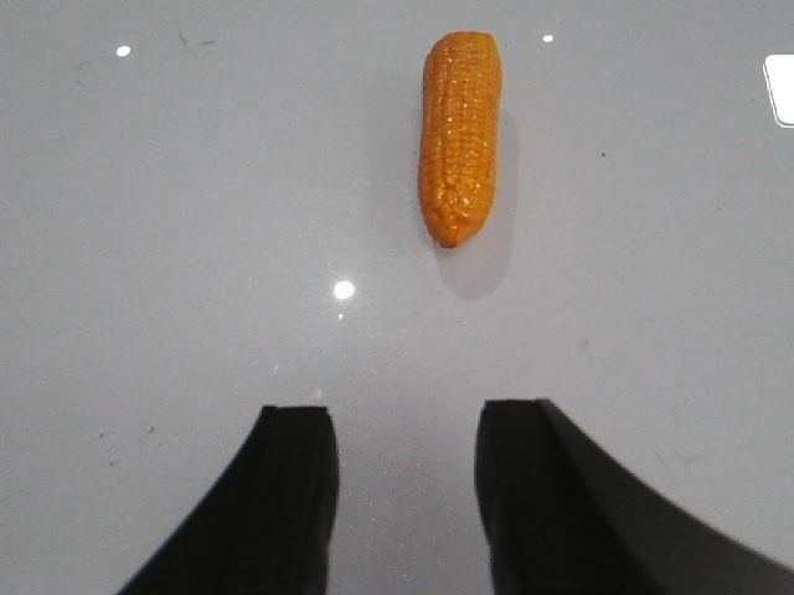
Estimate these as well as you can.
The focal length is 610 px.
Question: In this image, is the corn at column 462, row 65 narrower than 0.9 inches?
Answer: no

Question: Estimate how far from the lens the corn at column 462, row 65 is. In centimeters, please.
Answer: 32.8 centimeters

